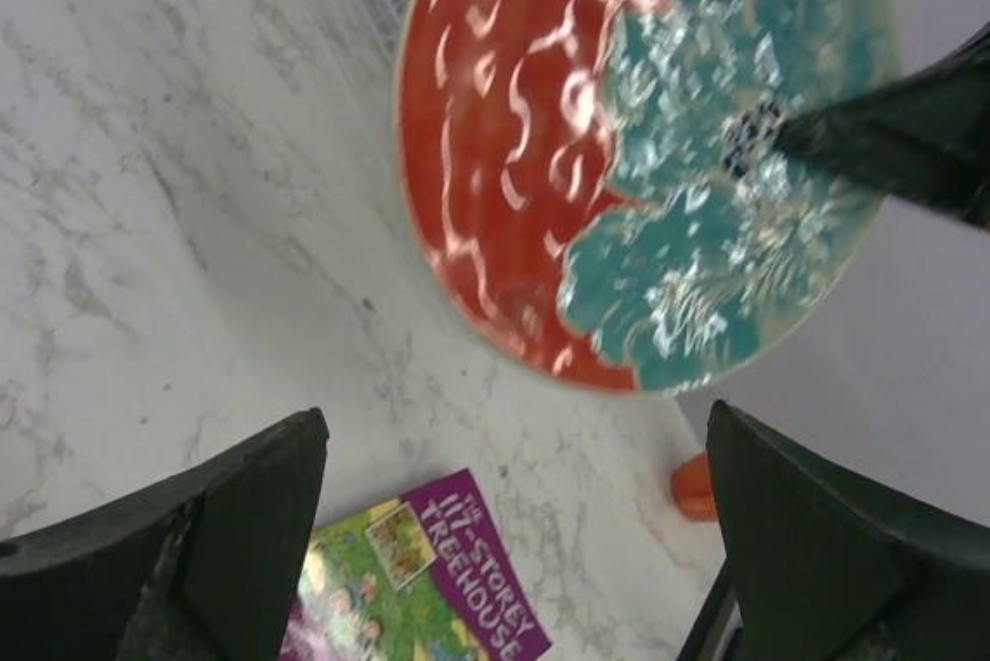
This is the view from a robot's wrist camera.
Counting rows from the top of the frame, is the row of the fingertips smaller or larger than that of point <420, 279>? The row number is larger for the fingertips.
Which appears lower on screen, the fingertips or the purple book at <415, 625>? In the image, the purple book at <415, 625> appears lower than the fingertips.
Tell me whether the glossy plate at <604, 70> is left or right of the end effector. The glossy plate at <604, 70> lies to the gripper's right.
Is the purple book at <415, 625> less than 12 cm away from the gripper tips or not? nope
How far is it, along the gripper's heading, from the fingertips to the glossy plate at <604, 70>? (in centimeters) The glossy plate at <604, 70> lies ahead of the gripper tips, along the gripper axis, by 16.3 cm.
